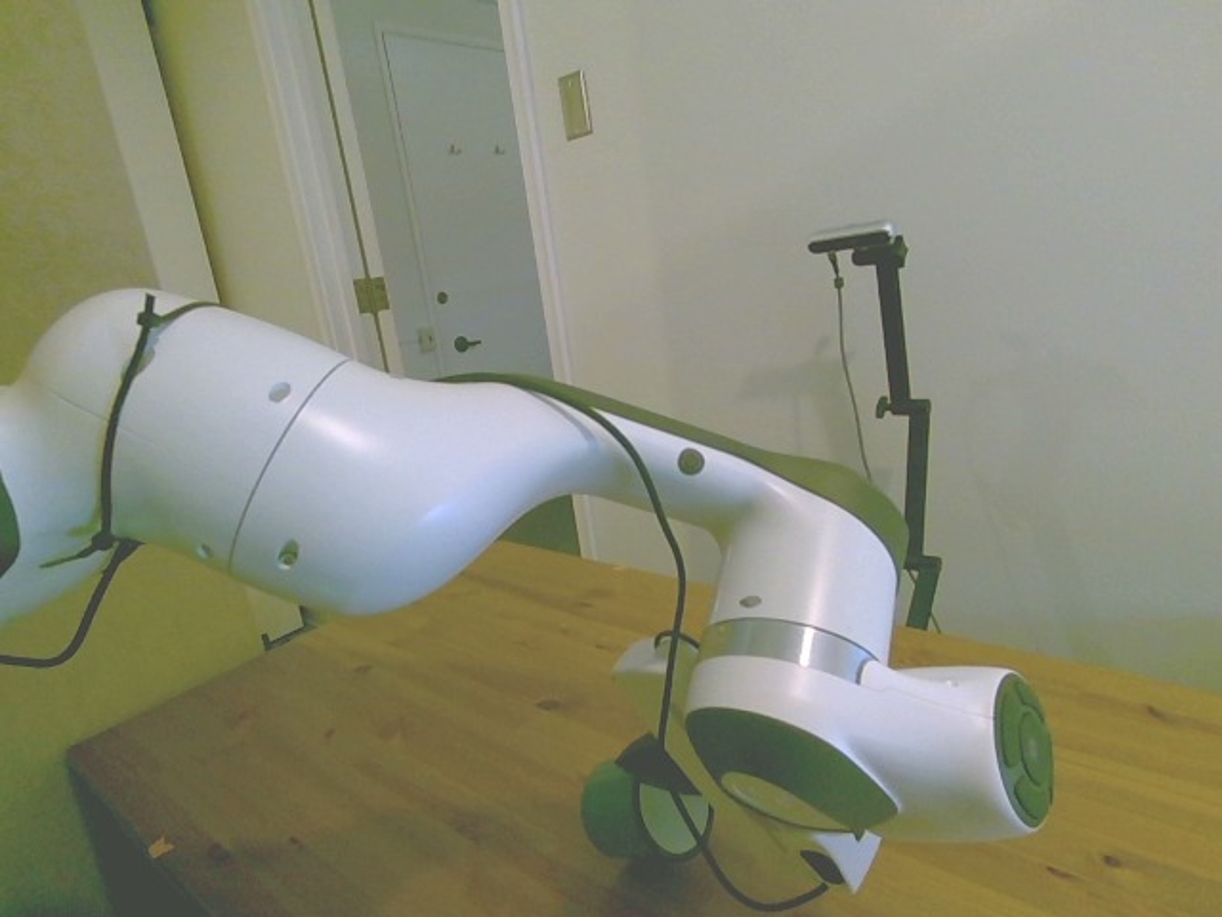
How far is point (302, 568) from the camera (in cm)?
30.3
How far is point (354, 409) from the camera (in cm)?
30.8
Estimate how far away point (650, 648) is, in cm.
51.9
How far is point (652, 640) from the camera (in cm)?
53.0
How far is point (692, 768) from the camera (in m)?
0.532
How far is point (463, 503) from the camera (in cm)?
31.9
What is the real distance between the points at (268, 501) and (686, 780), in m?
0.396
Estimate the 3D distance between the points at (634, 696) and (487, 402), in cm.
27.1
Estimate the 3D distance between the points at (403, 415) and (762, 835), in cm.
39.3
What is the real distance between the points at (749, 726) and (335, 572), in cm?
19.2
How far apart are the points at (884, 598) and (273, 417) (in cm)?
29.7
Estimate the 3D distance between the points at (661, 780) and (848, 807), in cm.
26.4
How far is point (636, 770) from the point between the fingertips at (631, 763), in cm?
2.7
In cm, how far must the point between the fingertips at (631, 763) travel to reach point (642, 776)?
2.8
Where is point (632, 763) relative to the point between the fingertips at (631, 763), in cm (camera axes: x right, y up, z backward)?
0.1, 1.2, 2.9
